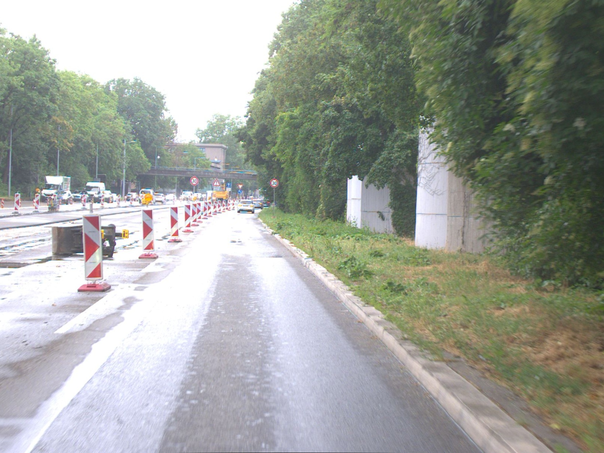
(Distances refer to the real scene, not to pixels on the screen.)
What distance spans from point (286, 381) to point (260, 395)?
2.46ft

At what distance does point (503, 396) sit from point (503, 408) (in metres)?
0.56

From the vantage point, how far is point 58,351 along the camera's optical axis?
1272cm

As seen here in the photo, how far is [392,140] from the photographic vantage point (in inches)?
1818

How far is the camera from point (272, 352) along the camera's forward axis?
507 inches

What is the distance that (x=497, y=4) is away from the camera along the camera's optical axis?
29.1ft

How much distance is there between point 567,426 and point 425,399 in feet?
6.40

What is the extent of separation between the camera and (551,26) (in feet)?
26.1

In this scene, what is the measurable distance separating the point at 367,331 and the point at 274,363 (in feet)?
10.1

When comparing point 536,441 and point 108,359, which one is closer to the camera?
point 536,441

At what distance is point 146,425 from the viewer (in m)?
8.71

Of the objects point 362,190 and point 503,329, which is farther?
point 362,190

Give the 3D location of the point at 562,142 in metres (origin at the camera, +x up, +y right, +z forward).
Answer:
(0.55, 1.72, 8.59)

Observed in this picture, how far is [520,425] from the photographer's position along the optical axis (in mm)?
8088

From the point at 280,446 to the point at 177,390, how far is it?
2.32 m

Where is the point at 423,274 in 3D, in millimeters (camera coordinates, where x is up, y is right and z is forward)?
(-870, 2214, 23644)

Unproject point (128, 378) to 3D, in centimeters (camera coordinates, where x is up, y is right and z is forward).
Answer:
(-129, -150, 1110)

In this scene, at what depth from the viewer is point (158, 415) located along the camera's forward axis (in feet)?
30.0

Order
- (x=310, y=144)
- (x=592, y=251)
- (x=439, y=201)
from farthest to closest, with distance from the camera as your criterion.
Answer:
1. (x=310, y=144)
2. (x=439, y=201)
3. (x=592, y=251)

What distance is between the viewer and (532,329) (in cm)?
1263

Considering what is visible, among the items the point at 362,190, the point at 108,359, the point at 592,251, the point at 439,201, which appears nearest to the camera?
the point at 108,359

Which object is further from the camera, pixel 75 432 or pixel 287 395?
pixel 287 395

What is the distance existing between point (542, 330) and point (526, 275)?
11.0 meters
